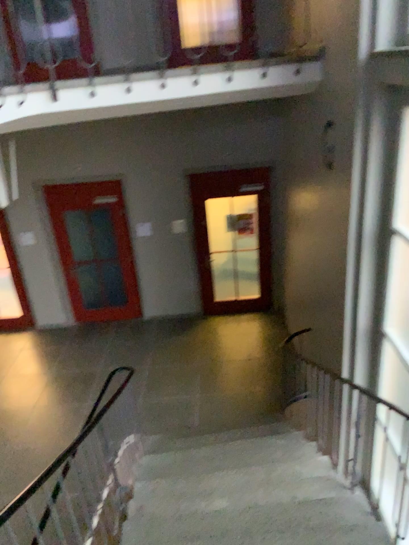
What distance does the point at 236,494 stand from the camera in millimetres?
3271

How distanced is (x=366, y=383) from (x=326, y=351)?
0.66 metres

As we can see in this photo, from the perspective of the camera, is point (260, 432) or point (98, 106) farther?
point (260, 432)

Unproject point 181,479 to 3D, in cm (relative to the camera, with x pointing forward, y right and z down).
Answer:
(366, -18, 173)

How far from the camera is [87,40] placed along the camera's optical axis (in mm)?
3275

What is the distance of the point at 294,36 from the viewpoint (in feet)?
12.1

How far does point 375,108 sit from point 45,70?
237cm

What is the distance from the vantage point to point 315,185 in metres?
4.50

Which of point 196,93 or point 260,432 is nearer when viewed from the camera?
point 196,93

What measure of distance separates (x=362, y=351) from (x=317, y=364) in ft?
2.14

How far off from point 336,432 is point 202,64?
327 centimetres

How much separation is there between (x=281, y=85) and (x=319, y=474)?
126 inches

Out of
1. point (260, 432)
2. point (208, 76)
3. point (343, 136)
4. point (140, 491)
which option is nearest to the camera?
point (343, 136)

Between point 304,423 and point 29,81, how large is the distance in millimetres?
3853

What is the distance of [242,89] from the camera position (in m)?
3.90

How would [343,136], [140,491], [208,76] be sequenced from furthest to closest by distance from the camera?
1. [208,76]
2. [140,491]
3. [343,136]

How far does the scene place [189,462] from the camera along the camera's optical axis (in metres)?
4.02

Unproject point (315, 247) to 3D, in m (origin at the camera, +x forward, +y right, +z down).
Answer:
(4.84, 1.20, -0.21)

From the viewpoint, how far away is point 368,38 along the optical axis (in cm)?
291

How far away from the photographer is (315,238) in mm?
4801

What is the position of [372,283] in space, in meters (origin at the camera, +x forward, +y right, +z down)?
(3.54, 1.33, 0.13)

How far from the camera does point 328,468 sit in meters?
3.54
